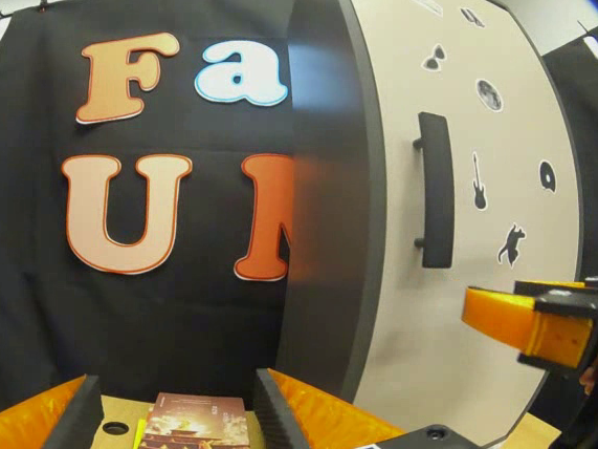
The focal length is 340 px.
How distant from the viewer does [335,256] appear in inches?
15.92

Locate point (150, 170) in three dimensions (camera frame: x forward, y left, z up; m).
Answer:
(0.712, 0.339, 0.146)

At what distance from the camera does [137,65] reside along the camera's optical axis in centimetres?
73.6

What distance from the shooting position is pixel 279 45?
83.9cm

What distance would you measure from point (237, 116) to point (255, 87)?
114 mm

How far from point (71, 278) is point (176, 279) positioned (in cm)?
27.8

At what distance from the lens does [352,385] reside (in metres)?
0.296

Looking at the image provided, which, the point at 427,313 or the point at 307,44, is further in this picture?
the point at 307,44

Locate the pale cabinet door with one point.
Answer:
(489, 348)

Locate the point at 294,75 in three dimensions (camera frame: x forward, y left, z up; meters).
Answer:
(0.658, -0.016, 0.355)

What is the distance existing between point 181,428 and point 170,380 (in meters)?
0.315

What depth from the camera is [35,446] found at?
0.058 meters

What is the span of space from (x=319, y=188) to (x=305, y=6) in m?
0.369

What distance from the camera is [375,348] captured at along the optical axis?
29.8cm

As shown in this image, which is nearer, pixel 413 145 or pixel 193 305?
pixel 413 145

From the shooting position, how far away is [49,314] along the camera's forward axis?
25.82 inches

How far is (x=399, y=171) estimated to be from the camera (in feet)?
1.007

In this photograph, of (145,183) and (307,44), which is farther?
(145,183)
